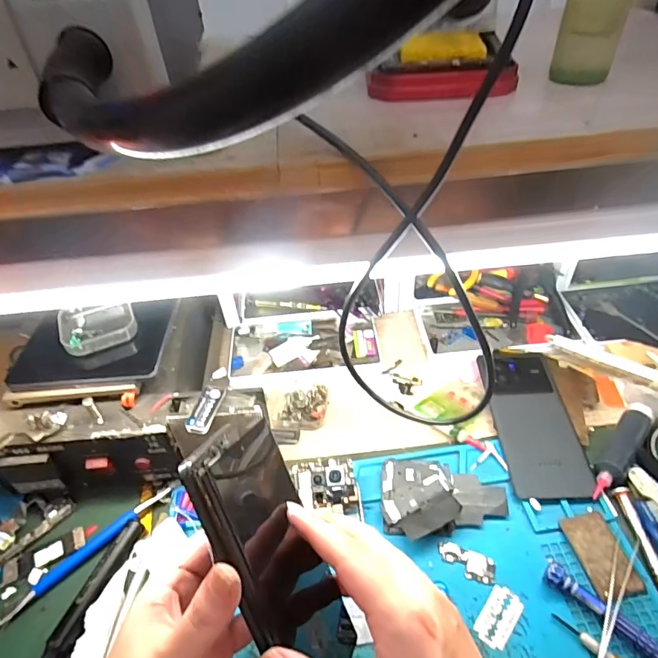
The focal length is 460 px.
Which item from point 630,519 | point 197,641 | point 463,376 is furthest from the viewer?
point 463,376

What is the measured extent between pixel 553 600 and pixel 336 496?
182 millimetres

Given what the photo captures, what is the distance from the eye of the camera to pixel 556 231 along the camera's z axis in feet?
0.968

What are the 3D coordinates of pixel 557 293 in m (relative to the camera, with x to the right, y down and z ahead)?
(0.280, -0.043, 0.559)

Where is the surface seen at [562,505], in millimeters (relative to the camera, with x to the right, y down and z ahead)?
(202, 152, 395)

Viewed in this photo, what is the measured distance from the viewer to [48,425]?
1.238 feet

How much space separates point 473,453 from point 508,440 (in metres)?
0.039

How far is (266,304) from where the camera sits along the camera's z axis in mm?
605

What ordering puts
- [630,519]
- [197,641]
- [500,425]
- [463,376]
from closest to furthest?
[197,641], [630,519], [500,425], [463,376]

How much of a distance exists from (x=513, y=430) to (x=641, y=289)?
31.0 centimetres

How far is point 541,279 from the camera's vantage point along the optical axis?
0.572 m

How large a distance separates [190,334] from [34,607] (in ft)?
0.868

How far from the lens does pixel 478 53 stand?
0.963 ft

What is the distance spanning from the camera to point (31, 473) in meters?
0.398

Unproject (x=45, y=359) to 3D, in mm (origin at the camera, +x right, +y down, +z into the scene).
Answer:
(-252, 27, 406)

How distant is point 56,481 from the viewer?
0.410 meters

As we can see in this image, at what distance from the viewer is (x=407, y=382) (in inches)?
20.19

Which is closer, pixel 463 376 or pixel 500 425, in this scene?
pixel 500 425

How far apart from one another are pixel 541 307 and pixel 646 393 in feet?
0.494

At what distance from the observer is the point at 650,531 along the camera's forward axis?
372mm

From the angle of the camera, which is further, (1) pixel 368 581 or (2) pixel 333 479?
(2) pixel 333 479

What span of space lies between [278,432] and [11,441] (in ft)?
0.757
